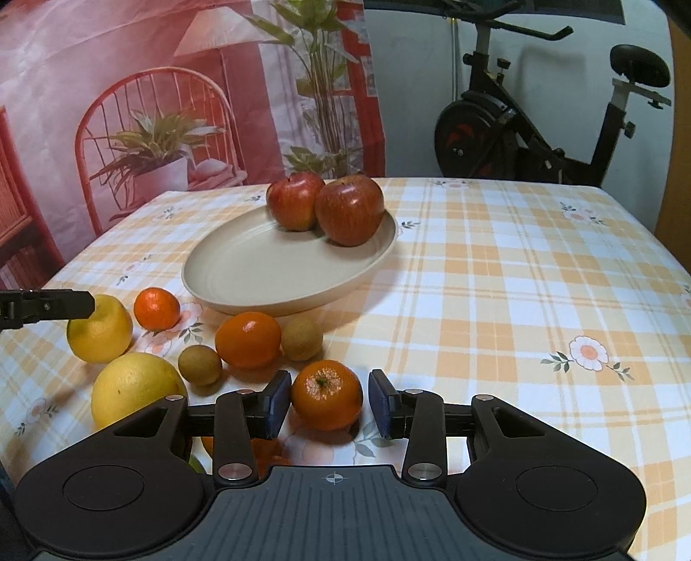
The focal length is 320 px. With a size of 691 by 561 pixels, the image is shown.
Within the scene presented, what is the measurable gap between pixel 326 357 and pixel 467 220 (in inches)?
8.61

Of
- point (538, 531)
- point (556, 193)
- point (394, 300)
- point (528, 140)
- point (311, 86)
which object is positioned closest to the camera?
point (538, 531)

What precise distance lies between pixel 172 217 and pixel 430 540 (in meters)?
0.55

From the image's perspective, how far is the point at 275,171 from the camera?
2.764 feet

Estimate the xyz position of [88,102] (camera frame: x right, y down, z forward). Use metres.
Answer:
(-0.535, -0.442, 0.451)

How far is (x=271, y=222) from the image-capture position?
1.156 feet

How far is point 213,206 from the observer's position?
47.7 cm

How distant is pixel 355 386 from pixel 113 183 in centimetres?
75.7

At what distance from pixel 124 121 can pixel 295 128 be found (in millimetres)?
467

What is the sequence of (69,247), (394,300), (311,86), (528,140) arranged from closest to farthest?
(394,300) → (69,247) → (311,86) → (528,140)

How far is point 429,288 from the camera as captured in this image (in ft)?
0.77

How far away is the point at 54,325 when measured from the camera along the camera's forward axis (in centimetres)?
28.7

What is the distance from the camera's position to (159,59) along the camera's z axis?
19.76 inches

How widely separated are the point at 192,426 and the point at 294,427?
8.7cm

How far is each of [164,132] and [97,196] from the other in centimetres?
21.9

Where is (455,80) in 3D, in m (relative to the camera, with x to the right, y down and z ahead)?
(0.617, -1.103, 1.233)

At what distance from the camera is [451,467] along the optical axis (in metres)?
0.12

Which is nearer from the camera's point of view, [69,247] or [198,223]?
[198,223]

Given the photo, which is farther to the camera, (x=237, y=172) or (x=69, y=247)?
(x=237, y=172)

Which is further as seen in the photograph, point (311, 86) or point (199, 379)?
point (311, 86)

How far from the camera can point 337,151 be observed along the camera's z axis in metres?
0.92

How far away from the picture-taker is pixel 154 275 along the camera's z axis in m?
0.33

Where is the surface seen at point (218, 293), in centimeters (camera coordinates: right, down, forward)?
(-9.8, -0.8, 26.7)
